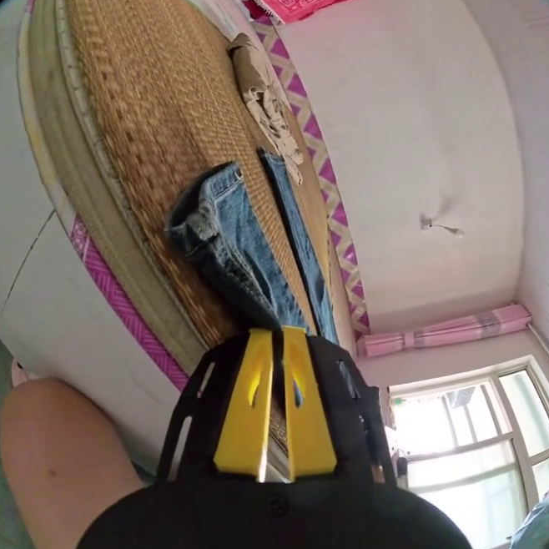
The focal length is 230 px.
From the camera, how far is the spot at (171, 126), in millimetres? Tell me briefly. Looking through the camera, the spot at (171, 126) is about 283 millimetres away.
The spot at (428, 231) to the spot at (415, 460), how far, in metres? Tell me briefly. The 3D distance between the spot at (428, 231) and the spot at (415, 460) comes to 3.238 metres.
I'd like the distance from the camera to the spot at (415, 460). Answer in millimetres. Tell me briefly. In this image, the depth of the spot at (415, 460) is roughly 2092 millimetres.
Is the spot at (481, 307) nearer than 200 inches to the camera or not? yes
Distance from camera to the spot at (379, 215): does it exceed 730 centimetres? no
